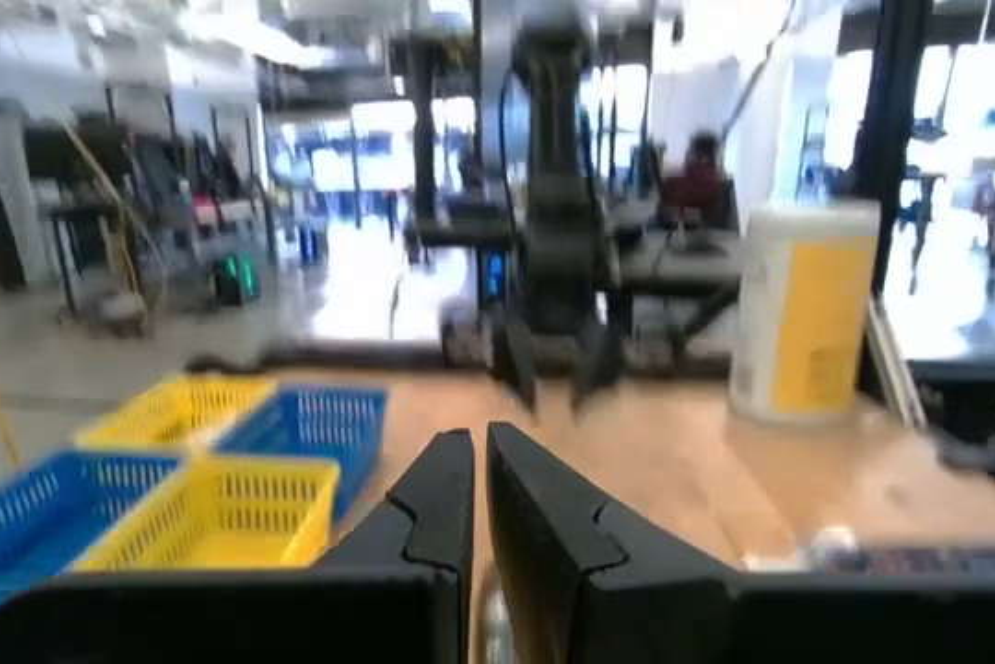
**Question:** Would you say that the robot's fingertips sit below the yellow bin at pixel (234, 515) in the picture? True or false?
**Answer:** False.

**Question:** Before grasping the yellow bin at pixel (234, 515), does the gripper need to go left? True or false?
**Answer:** True.

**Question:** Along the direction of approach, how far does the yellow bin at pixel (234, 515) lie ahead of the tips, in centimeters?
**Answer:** 27.2 cm.

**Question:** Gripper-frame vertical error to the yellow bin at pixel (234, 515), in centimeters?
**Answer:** Down by 21.8 cm.

